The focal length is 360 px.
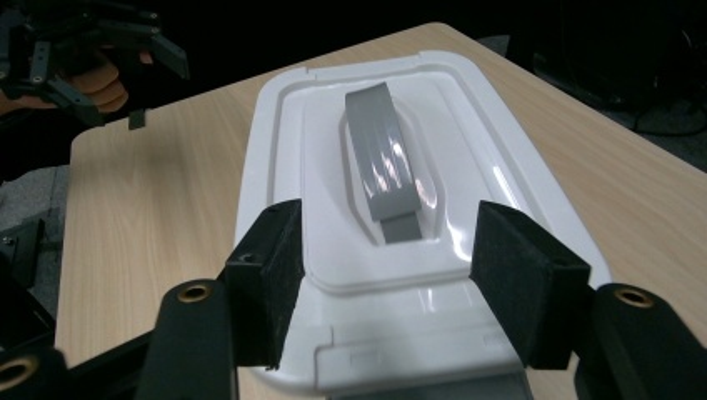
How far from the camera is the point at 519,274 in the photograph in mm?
80

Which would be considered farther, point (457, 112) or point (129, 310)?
point (129, 310)

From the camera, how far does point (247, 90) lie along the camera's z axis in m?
0.53

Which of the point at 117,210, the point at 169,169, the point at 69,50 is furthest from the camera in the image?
the point at 169,169

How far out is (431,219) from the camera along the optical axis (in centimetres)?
18.4

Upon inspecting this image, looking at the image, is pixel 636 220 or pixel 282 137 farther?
pixel 636 220

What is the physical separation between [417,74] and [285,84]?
106 mm

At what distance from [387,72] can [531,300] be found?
0.808 ft

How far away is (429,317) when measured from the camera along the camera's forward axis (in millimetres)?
152

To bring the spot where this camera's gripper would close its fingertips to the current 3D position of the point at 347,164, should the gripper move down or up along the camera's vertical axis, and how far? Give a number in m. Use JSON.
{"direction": "up", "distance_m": 0.028}

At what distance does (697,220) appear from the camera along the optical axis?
32.4 cm

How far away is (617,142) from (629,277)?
0.588 ft

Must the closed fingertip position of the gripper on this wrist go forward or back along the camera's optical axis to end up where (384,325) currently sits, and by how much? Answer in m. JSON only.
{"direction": "forward", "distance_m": 0.038}

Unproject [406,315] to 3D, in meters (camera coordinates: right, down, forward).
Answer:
(0.022, 0.049, 0.153)

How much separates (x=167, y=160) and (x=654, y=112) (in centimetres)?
187.1

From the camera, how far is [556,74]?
1578mm

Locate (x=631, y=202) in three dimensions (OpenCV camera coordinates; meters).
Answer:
(0.265, 0.003, 0.343)

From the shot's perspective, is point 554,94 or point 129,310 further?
point 554,94

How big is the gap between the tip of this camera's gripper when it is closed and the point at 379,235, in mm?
67

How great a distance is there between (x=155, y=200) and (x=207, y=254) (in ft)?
0.36

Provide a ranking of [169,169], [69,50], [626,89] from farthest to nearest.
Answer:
1. [626,89]
2. [169,169]
3. [69,50]

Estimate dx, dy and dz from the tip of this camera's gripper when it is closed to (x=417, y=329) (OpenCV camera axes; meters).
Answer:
(0.018, 0.047, 0.036)

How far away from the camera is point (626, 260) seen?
30.2 centimetres

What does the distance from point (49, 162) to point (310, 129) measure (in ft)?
4.53

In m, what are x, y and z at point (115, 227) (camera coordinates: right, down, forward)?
(-0.247, 0.029, 0.374)

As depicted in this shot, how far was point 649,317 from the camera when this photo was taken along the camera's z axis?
61mm

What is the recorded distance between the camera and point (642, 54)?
1.36m
